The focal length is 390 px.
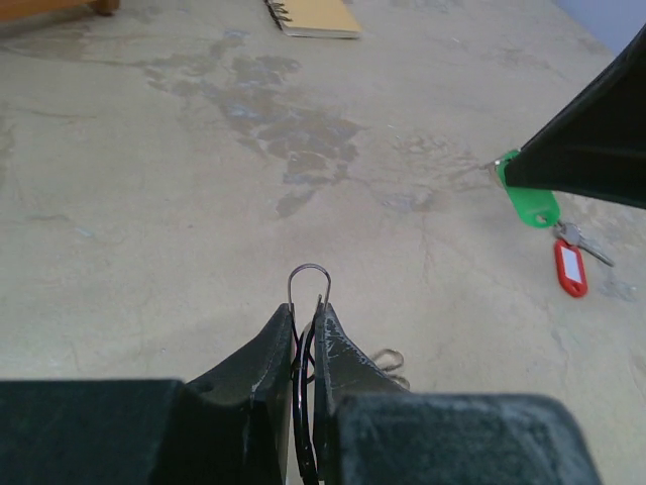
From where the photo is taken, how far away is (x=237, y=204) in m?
0.240

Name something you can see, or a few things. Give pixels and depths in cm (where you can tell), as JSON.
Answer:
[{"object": "keyring", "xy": [310, 278]}, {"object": "green key", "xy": [530, 202], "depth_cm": 21.7}, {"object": "red key", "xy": [570, 267], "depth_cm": 28.3}]

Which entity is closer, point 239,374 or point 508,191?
point 239,374

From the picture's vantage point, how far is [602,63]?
0.530m

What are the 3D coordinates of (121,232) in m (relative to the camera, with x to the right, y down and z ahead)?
(-0.111, -0.007, 0.210)

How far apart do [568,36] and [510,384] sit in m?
0.553

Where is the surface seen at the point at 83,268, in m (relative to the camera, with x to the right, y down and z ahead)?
(-0.122, 0.011, 0.194)

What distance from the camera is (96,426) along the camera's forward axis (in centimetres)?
3.1

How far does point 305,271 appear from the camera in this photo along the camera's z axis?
22.7 centimetres

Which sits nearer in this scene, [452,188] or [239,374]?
[239,374]

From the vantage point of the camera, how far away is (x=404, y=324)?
0.736 ft

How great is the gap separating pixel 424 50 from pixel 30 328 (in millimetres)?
417

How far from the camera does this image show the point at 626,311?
0.908 feet

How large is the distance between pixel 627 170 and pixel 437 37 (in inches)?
13.24

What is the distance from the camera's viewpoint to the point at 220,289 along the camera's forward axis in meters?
0.207

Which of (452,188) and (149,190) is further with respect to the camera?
(452,188)

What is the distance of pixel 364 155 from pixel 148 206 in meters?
0.156

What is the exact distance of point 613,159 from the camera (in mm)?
172
